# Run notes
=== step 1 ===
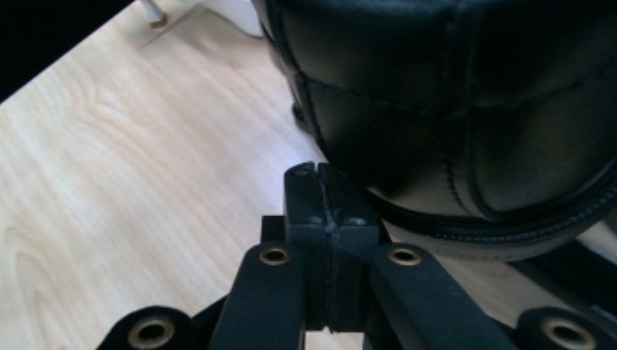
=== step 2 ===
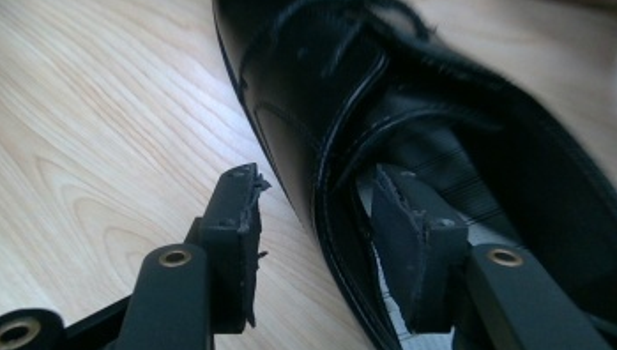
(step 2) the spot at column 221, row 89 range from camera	23.3 cm
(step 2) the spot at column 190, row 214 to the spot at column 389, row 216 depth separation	11.7 cm
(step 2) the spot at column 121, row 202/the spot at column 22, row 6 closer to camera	the spot at column 121, row 202
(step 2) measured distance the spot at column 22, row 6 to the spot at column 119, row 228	21.9 cm
